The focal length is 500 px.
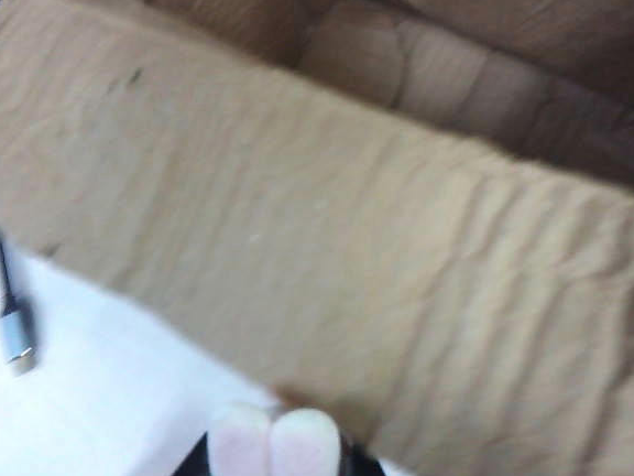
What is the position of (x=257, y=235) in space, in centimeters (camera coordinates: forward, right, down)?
(10.6, -1.3, -0.1)

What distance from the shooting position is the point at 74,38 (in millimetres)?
128

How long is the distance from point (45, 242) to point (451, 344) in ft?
0.295

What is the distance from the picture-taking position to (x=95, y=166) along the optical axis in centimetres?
11.7

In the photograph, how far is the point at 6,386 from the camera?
0.226 meters

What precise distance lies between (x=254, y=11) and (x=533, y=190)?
171 mm

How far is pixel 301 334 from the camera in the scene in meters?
0.099

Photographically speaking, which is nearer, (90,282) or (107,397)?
(90,282)

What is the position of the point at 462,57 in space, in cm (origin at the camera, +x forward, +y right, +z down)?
(22.8, 6.7, -8.2)

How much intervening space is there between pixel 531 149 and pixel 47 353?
9.17 inches

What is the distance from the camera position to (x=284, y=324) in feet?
0.329

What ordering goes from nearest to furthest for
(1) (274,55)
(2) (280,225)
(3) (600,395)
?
(3) (600,395) < (2) (280,225) < (1) (274,55)

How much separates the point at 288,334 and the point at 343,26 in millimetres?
195

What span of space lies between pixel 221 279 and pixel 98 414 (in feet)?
0.478

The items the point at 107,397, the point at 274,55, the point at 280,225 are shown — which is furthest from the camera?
the point at 274,55

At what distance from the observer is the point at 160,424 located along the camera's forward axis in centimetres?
21.0

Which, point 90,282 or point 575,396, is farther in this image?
point 90,282

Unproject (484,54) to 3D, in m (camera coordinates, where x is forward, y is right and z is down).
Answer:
(0.223, 0.075, -0.082)

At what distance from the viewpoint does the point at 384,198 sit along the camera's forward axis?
100mm

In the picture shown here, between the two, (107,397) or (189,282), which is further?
(107,397)

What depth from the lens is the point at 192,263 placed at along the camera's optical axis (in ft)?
0.358

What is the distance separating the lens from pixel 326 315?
0.322ft
